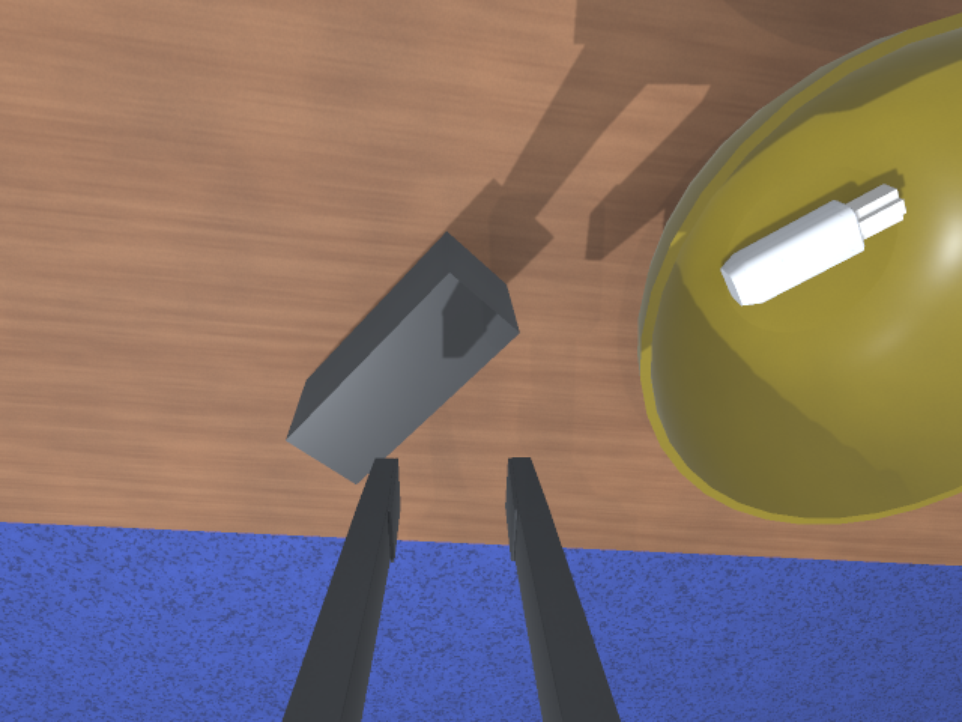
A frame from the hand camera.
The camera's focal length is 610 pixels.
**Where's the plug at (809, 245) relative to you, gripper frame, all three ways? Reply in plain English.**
The displacement from the fingertips to the plug at (809, 245) in the end-effector frame is 11.7 centimeters right, 4.0 centimeters up and 6.6 centimeters forward.

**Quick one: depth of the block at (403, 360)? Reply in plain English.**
The depth of the block at (403, 360) is 18.7 centimeters.

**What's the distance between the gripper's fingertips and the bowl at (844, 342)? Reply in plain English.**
The straight-line distance between the gripper tips and the bowl at (844, 342) is 16.9 centimeters.

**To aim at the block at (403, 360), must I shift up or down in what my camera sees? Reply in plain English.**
In the wrist camera image, pointing straight at the block at (403, 360) requires the gripper to move up.

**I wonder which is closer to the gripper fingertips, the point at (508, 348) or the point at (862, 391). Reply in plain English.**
Among the point at (508, 348) and the point at (862, 391), the end effector's fingertips are closer to the point at (508, 348).

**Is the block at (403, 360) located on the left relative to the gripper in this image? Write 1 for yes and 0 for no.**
1

